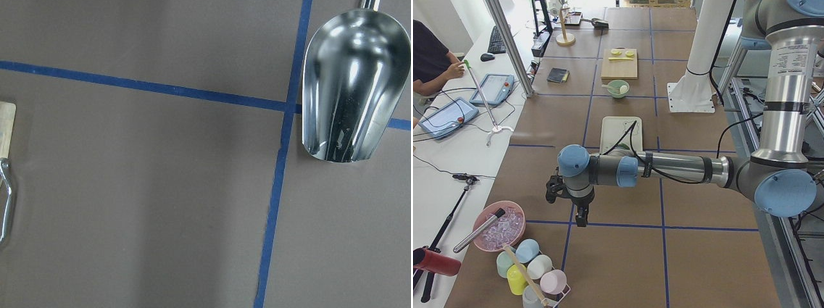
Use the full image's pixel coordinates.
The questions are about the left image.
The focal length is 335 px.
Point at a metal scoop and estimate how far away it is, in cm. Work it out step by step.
Position in the image: (355, 90)
Edges: (304, 59), (410, 63)
Size in the image = sqrt((410 - 304)^2 + (63 - 59)^2) = 106 px
Physical size: about 9.6 cm
Depth = focal length * physical size / size in the image = 335 * 9.6 / 106 = 30.3 cm
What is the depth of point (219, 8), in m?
0.36
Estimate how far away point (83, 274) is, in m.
0.36
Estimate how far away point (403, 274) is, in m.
0.34
